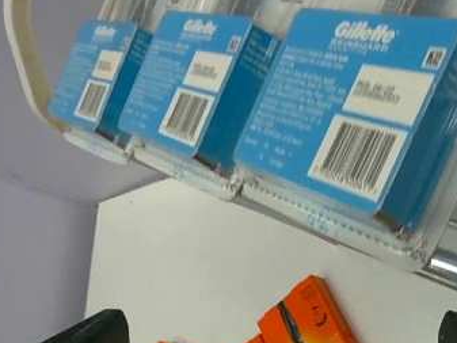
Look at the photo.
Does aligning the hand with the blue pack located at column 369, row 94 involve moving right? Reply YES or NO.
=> YES.
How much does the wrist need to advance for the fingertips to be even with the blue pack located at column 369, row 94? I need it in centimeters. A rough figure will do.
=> 8 centimeters or so.
